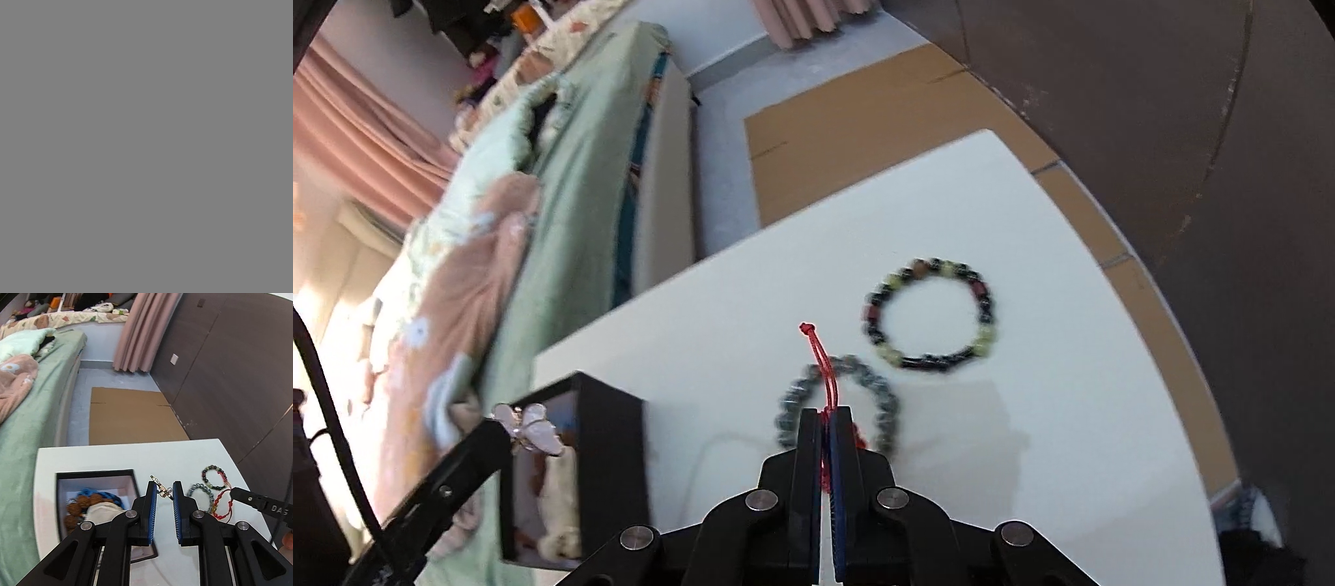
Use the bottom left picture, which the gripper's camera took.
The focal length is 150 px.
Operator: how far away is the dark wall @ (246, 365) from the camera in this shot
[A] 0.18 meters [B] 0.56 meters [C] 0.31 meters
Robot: B
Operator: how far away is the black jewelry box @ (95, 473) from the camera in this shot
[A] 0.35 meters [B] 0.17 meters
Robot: B
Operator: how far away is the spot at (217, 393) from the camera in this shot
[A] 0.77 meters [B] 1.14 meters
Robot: A
